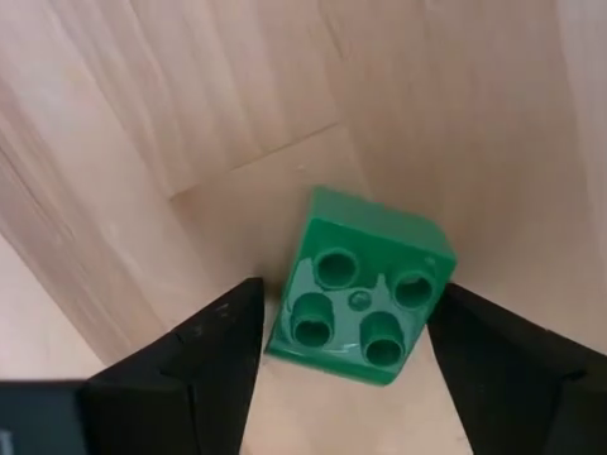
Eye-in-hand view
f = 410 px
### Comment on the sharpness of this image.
The image is somewhat soft and blurry, especially around the dark shapes at the bottom edge.

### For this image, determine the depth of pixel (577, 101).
~8.5 cm

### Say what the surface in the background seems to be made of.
It seems to be made of light-coloured wood.

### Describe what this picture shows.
A green toy building block with four hollow round studs sits between two black gripper fingers over a light wood-grain surface.

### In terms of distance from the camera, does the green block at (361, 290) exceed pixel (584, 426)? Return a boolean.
true

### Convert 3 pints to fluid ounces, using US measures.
48 fluid ounces

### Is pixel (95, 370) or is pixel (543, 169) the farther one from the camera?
pixel (95, 370)

